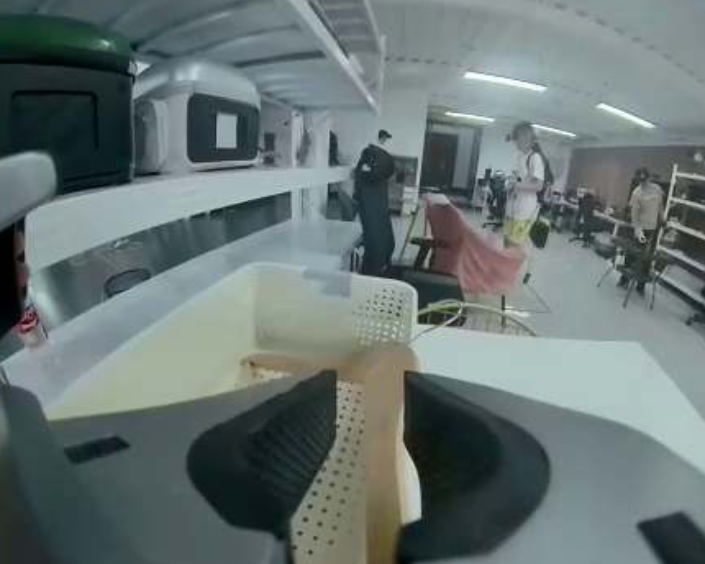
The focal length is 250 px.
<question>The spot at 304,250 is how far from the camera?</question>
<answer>48.8 inches</answer>
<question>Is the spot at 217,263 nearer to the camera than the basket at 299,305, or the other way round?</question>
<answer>the basket at 299,305</answer>
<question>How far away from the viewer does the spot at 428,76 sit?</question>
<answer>131.3 inches</answer>
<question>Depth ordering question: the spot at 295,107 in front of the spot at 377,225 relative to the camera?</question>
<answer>no</answer>
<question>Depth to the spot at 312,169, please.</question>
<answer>25.5 inches</answer>
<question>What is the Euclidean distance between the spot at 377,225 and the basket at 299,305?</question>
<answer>33.3 inches</answer>
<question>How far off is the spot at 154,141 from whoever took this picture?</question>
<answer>14.2 inches</answer>
